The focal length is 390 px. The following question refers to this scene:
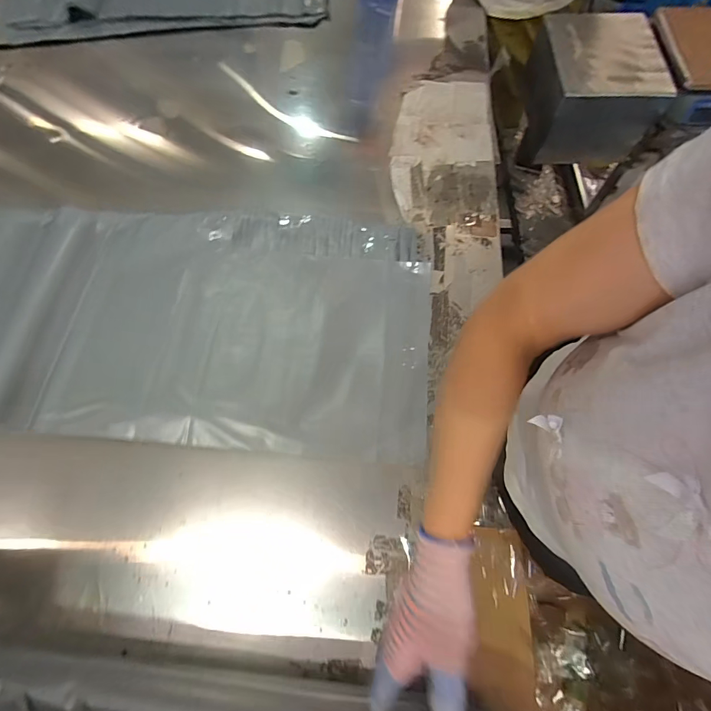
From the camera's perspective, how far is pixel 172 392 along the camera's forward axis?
537 millimetres

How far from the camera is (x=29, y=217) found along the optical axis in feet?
2.177

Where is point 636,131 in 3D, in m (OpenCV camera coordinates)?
(0.578, -0.460, 0.812)

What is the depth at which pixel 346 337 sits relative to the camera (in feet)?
1.980

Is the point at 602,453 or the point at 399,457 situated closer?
the point at 602,453

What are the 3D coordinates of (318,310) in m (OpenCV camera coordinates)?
(-0.057, -0.069, 0.613)

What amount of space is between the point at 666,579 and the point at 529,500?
204 millimetres

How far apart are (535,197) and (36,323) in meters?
1.185

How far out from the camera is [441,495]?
335 millimetres

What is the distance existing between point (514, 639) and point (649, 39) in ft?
3.481

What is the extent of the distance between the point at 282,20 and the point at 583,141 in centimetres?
72.1

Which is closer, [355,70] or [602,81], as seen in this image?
[602,81]

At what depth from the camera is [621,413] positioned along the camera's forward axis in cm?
22.9

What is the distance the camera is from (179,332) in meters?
0.573

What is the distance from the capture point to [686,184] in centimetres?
19.3

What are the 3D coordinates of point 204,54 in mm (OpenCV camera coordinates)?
(-368, -732, 976)

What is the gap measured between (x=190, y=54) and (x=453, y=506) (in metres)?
1.185

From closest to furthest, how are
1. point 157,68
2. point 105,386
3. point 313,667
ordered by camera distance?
1. point 313,667
2. point 105,386
3. point 157,68

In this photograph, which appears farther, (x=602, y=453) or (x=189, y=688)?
(x=189, y=688)

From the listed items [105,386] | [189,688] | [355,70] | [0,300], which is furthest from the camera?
[355,70]

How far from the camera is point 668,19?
79.2cm

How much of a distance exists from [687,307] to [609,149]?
857mm

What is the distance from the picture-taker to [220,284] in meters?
0.612
